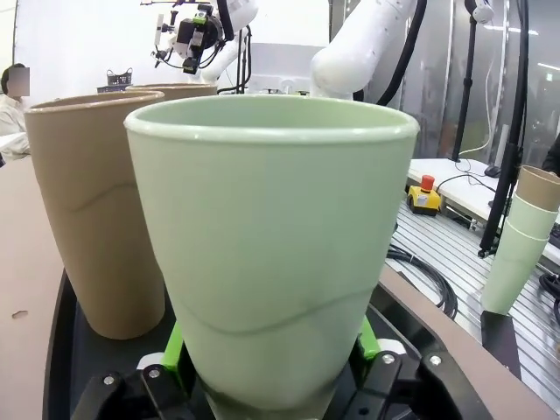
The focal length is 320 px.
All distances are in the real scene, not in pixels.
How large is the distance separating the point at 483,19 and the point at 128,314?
1393mm

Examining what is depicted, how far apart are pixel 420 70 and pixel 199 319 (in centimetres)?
338.0

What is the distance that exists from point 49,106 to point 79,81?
123.83 inches

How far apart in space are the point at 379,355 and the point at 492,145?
2949 mm

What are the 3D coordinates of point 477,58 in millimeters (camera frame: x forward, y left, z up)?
(2150, -1780, 1382)

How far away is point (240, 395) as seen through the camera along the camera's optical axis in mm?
93

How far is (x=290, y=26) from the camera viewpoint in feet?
9.91

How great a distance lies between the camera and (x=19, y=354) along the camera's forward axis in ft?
0.53

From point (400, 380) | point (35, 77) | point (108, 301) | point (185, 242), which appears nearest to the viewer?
point (185, 242)

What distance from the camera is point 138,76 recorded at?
267.7 centimetres

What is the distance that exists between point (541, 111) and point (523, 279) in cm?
227.8

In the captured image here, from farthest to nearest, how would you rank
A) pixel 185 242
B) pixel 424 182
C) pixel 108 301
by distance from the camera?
pixel 424 182 → pixel 108 301 → pixel 185 242

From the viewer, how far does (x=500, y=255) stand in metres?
0.42

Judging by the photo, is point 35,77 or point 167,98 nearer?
point 167,98

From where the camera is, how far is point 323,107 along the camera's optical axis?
105 millimetres

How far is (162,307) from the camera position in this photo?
21.7 centimetres

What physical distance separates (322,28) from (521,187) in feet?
11.30

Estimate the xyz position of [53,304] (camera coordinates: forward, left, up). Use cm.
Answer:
(21.8, 18.9, -7.7)

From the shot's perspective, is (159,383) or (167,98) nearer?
(159,383)

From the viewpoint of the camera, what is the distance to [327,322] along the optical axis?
7.7 cm

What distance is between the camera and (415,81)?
283.2 cm

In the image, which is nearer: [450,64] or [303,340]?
[303,340]

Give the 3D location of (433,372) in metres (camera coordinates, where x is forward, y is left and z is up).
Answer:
(0.082, -0.049, -0.049)
